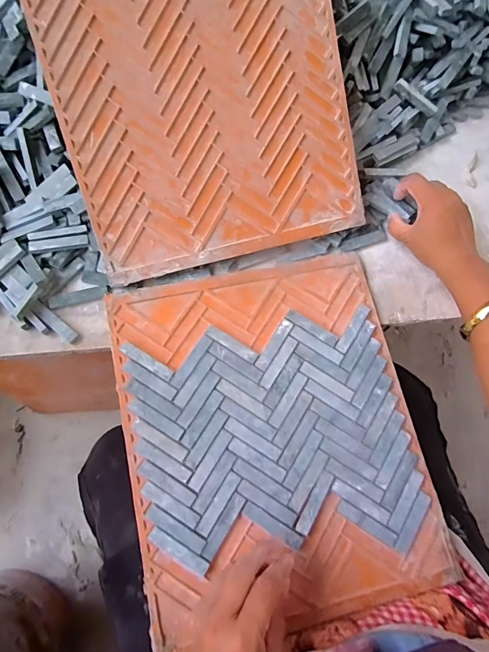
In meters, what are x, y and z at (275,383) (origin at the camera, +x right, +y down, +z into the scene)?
(0.033, 0.061, 0.419)

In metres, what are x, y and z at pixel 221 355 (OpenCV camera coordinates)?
(-0.025, 0.032, 0.424)

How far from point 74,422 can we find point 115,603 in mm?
469

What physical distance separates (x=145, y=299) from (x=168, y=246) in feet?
0.213

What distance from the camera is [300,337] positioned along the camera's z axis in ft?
1.422

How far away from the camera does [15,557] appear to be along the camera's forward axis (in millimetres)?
702

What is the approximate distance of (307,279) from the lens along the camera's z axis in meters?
0.458

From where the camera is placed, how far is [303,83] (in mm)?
415

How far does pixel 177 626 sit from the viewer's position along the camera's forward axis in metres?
0.353

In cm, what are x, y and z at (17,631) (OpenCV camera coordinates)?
(-31.1, 41.9, 54.0)

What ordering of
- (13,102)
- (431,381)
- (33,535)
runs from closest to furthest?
(13,102)
(33,535)
(431,381)

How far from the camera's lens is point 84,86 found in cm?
38.7

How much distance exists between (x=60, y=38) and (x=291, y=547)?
52.6cm

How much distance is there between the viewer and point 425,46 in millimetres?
487

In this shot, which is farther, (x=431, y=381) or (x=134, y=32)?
(x=431, y=381)

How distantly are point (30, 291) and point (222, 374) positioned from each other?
21.8 cm

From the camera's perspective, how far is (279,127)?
423 millimetres

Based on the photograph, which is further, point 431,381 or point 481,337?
point 431,381

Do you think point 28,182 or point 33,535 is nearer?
point 28,182

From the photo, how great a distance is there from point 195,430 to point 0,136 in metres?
0.381

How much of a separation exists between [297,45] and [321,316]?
27.9 cm

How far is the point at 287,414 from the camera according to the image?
0.411 meters

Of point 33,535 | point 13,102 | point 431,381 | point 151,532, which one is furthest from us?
point 431,381
